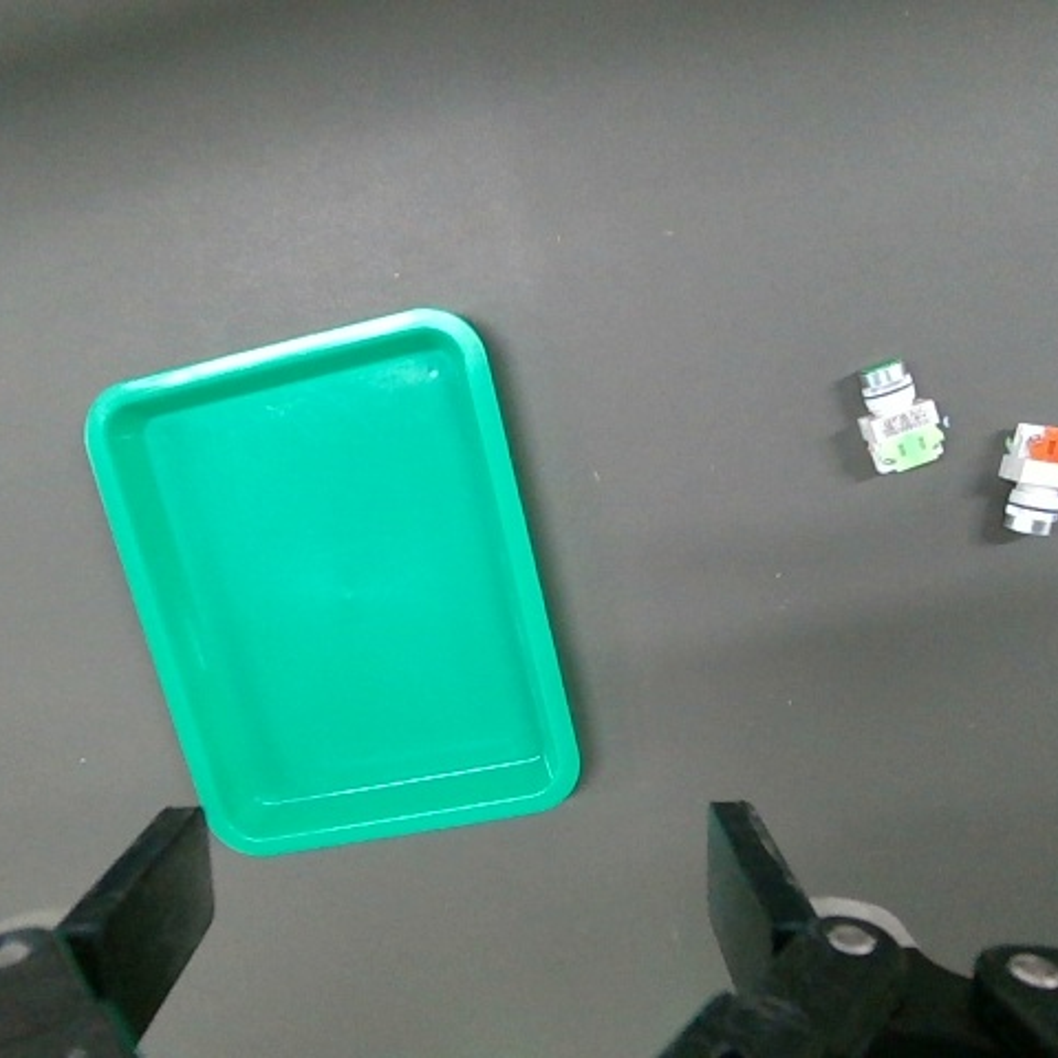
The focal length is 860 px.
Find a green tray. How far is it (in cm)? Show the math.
Location: (336, 585)
Opposite edges: (273, 344), (395, 836)
Apparent size = sqrt((395 - 273)^2 + (836 - 344)^2) = 507 px
True size: about 33.4 cm
Depth = focal length * true size / apparent size = 860 * 33.4 / 507 = 56.7 cm
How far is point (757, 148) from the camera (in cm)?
49.6
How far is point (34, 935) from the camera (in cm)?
11.0
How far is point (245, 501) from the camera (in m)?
0.567
